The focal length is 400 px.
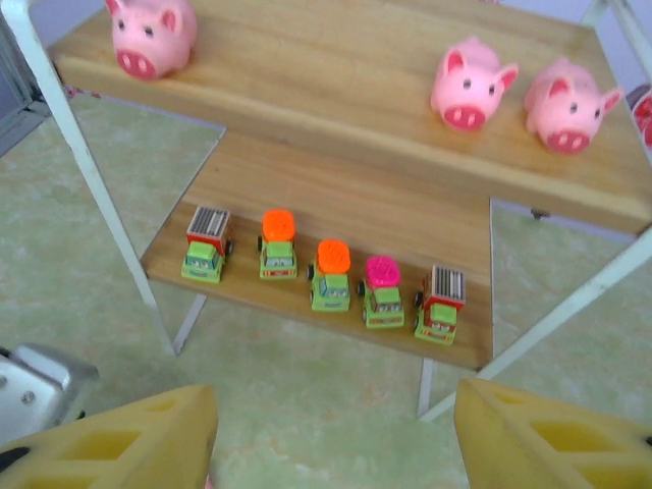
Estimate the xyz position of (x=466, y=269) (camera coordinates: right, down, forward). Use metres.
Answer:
(0.124, 0.022, 0.358)

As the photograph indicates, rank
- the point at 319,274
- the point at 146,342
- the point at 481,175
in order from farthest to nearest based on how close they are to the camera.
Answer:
the point at 146,342 → the point at 319,274 → the point at 481,175

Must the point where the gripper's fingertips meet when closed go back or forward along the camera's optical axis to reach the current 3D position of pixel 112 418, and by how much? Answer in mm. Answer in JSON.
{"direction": "back", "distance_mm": 20}

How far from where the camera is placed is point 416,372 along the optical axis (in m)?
0.463

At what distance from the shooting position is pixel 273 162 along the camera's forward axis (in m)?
0.406

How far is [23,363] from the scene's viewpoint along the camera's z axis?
0.686ft

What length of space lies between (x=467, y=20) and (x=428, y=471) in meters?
0.405

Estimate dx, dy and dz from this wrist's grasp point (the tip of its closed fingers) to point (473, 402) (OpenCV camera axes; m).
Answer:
(0.028, -0.003, -0.010)

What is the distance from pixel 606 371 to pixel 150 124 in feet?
2.478

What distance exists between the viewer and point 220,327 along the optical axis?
0.462 metres

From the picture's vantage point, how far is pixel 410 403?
440 mm

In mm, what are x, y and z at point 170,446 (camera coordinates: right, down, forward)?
(-28, 36, 70)

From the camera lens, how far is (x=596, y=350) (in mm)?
513

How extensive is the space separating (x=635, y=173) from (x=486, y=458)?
173 mm

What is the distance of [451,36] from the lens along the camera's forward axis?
0.245 m

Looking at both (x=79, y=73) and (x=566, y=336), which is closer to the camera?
(x=79, y=73)

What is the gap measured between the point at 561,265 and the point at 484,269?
0.312m

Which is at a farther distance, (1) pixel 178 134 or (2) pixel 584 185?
(1) pixel 178 134

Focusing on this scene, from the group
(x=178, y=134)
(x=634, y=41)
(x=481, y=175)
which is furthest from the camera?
(x=178, y=134)

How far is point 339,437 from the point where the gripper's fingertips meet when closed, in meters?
0.356

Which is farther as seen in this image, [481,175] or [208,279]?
[208,279]

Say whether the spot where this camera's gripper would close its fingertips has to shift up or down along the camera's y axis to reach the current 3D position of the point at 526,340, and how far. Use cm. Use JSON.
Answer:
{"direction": "down", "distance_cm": 2.5}

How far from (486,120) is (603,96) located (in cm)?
5.0

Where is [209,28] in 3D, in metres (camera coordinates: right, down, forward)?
(-0.064, -0.117, 0.211)

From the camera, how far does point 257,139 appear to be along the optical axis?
16.71 inches

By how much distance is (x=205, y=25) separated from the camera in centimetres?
21.2

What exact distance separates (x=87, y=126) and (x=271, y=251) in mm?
506
